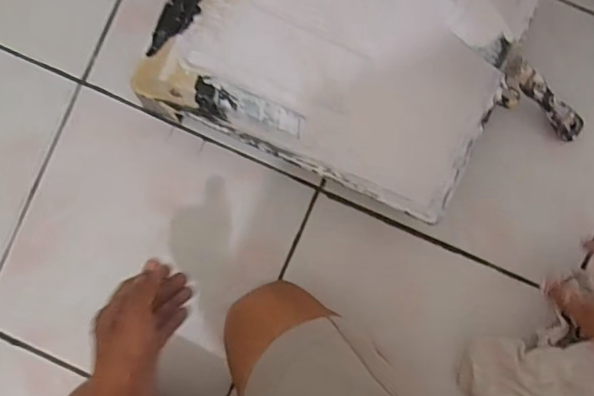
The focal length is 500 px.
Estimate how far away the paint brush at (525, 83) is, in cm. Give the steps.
Edges: (480, 48), (567, 142)
True span parallel to the image plane: about 12.9 cm
Span in pixels = sqrt((567 - 480)^2 + (142 - 48)^2) = 128 px
Depth = focal length * true span / span in pixels = 500 * 12.9 / 128 = 50.4 cm
